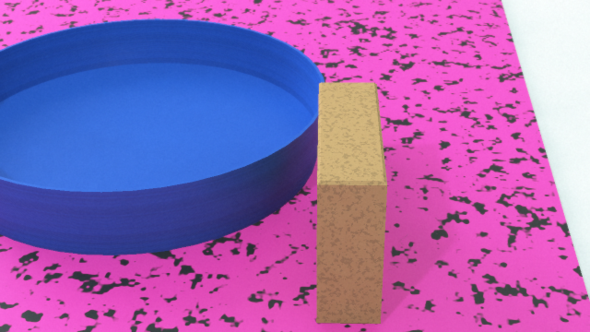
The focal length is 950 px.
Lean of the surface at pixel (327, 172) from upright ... 90°
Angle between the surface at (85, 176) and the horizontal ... 0°
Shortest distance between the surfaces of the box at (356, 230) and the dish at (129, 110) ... 0.7 cm
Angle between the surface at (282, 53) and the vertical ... 4°
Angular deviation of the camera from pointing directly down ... 60°
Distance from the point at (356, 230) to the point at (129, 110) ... 14.4 cm
